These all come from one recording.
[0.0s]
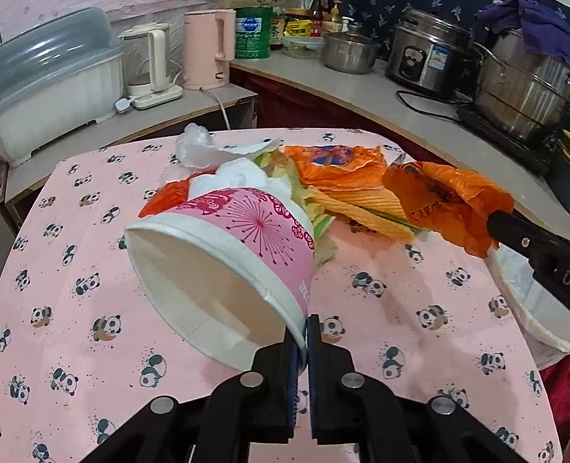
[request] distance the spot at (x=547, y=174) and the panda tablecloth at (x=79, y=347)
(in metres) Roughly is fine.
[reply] Around 0.93 m.
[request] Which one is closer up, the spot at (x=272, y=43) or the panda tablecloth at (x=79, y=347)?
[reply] The panda tablecloth at (x=79, y=347).
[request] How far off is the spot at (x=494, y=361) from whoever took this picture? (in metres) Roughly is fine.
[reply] Around 0.23 m.
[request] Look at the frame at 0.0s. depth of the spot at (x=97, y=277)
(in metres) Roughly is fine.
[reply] Around 0.28 m.
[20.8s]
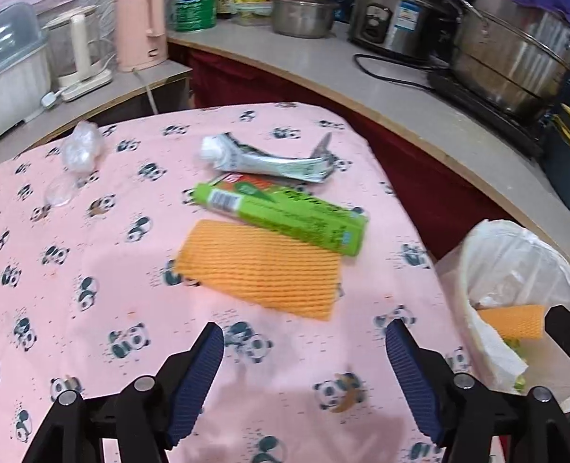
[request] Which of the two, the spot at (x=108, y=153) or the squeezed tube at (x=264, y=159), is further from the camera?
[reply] The spot at (x=108, y=153).
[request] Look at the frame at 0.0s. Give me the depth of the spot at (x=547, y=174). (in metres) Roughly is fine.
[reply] Around 0.49 m.
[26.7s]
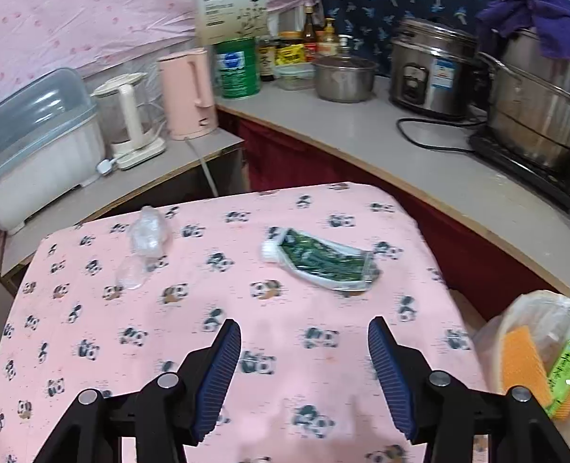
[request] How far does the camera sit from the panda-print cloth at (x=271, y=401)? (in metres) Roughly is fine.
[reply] Around 0.24 m.
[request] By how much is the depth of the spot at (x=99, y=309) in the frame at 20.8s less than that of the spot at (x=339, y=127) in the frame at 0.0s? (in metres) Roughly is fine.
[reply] 0.47 m.
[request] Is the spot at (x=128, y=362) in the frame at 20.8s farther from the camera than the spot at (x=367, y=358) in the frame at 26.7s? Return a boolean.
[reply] False
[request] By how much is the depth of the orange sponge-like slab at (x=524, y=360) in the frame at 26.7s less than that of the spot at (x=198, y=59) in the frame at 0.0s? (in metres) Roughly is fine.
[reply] 0.43 m.
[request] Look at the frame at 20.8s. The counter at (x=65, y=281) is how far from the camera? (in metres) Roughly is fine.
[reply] Around 0.22 m.
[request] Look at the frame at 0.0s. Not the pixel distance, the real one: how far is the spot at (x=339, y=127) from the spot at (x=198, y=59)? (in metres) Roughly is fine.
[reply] Around 0.45 m.
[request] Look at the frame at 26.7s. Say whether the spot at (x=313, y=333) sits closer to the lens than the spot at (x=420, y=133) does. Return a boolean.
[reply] True
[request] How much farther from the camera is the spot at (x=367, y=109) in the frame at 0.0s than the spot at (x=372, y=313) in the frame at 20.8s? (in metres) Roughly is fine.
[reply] 0.35 m.
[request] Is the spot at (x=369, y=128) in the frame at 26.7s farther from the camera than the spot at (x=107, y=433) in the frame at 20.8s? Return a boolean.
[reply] True
